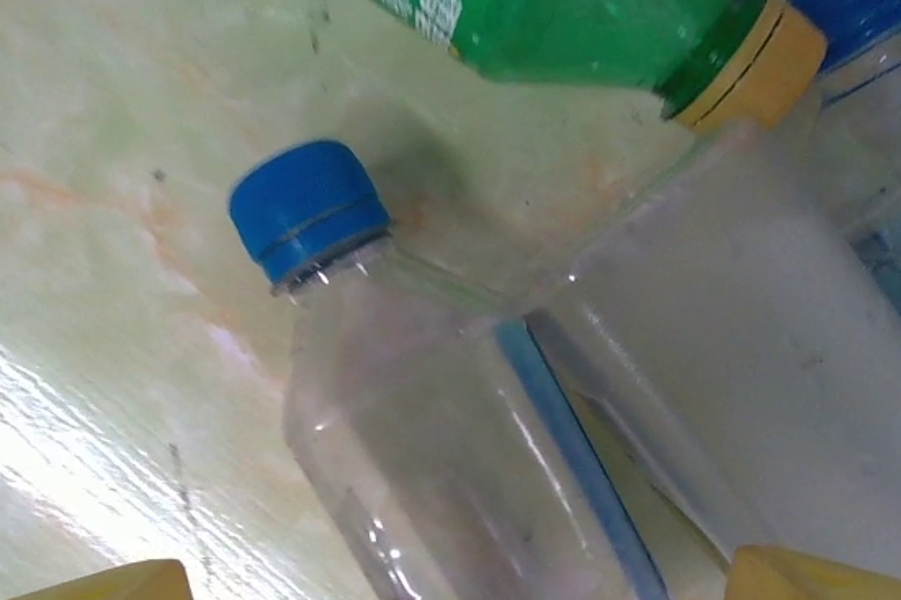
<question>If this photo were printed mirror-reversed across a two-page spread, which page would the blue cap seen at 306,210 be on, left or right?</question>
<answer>right</answer>
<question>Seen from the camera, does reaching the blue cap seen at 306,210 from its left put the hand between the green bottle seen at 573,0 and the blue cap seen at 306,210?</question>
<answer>no</answer>
